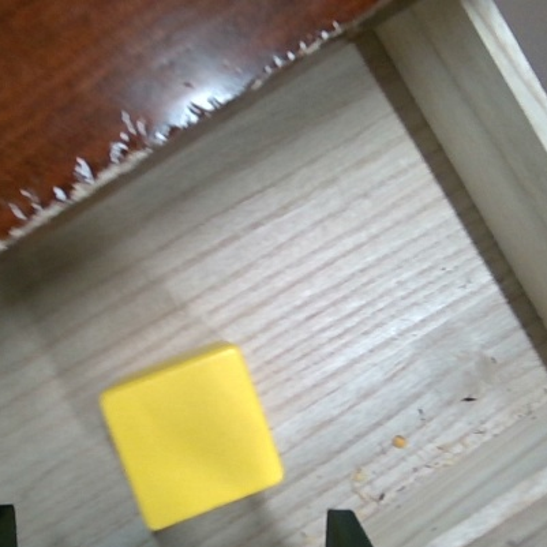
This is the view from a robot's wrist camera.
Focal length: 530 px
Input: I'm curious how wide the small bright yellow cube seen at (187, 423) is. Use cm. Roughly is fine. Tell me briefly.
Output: It's about 5 cm across.
